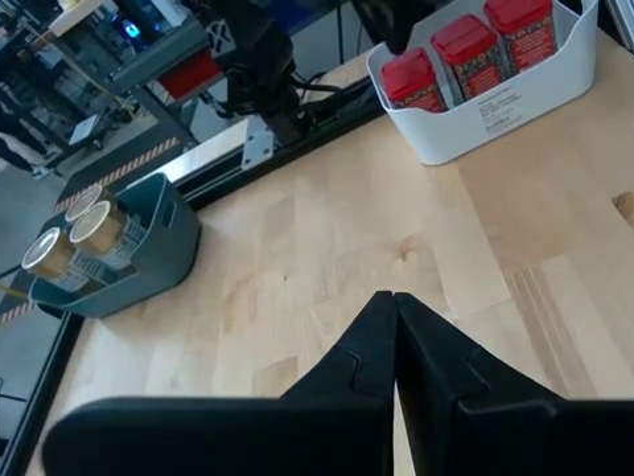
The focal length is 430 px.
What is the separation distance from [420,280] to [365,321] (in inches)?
11.02

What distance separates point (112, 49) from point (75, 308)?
1957 millimetres

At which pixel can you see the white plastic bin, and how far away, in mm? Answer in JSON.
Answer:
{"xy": [510, 98], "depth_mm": 368}

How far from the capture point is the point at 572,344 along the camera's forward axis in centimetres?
26.0

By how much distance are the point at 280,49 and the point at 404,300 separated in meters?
0.470

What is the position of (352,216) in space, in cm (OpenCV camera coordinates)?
(3.8, -2.3, 44.8)

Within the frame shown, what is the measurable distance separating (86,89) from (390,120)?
15.059 ft

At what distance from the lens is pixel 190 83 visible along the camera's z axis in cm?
223.7

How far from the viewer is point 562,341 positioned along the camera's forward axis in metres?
0.265

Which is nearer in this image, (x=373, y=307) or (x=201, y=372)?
(x=373, y=307)

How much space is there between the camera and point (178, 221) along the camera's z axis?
546mm

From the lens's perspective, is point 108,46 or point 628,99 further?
point 108,46

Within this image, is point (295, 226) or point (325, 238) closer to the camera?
point (325, 238)

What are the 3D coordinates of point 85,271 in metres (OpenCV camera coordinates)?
(-0.280, 0.041, 0.544)

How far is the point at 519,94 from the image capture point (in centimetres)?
36.5

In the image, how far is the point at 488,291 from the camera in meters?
0.314

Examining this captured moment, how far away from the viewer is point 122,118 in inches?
162.95

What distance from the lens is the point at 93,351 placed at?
1.844 feet
